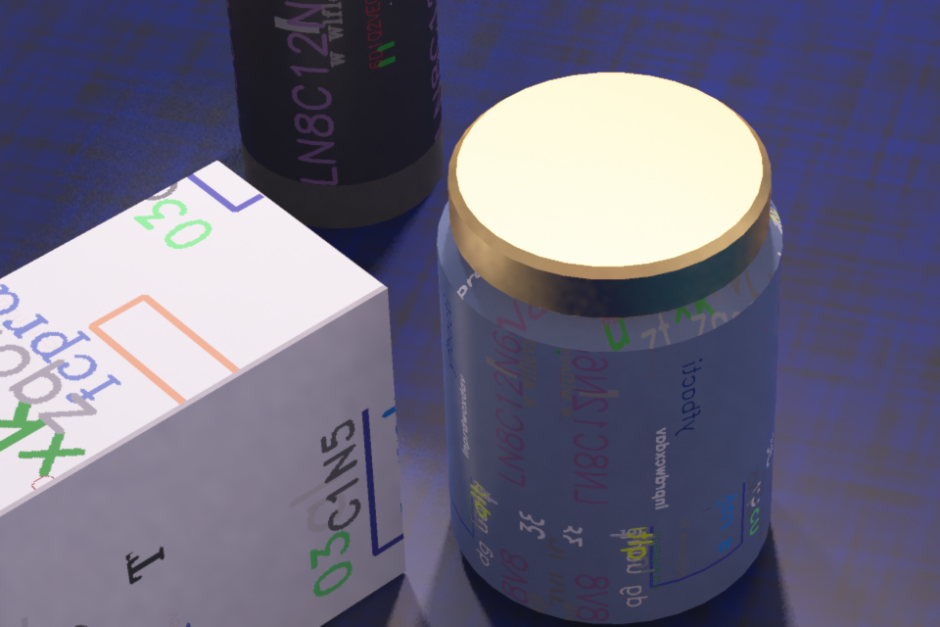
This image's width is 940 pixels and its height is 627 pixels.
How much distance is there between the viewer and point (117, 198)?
34.45 inches

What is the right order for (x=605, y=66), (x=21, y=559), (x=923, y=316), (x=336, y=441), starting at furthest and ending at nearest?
(x=605, y=66), (x=923, y=316), (x=336, y=441), (x=21, y=559)

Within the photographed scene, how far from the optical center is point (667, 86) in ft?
2.370

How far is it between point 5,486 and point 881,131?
320 millimetres

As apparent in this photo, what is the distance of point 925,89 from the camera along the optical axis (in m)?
0.900

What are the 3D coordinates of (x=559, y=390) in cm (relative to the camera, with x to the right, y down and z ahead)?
(2.0, 1.7, 69.6)

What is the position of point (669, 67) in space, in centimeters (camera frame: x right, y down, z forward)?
(5.7, -7.0, 91.1)

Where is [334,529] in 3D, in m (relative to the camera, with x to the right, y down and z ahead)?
(-0.031, 0.050, 0.737)

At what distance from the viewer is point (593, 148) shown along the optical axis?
27.82 inches

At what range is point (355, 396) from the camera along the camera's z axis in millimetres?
717

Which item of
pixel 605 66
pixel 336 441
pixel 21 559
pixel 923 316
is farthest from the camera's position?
pixel 605 66

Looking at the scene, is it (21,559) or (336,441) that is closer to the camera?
(21,559)

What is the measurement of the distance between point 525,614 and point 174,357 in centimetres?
11.8

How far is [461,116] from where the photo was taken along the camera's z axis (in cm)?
89.7

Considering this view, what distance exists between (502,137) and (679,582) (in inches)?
4.44

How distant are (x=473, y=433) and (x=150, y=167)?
0.195 m

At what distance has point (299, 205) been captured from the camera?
2.822 ft

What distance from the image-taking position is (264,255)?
714 millimetres

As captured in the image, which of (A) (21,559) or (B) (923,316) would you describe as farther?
(B) (923,316)

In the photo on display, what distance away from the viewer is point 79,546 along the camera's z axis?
67.8cm

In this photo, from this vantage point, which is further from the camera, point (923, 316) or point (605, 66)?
point (605, 66)

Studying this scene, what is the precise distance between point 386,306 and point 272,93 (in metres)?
0.145

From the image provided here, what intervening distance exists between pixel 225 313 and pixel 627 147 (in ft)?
0.315
